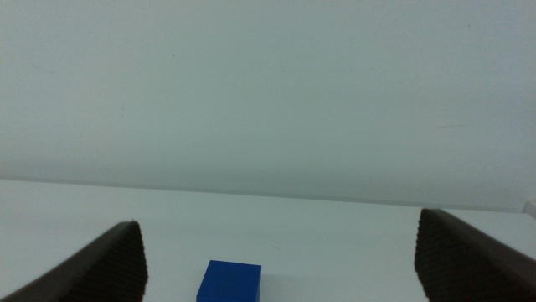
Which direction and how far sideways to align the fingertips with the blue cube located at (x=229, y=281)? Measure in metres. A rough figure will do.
0.04 to the left
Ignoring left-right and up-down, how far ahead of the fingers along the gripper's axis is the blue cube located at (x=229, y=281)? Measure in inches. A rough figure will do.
8
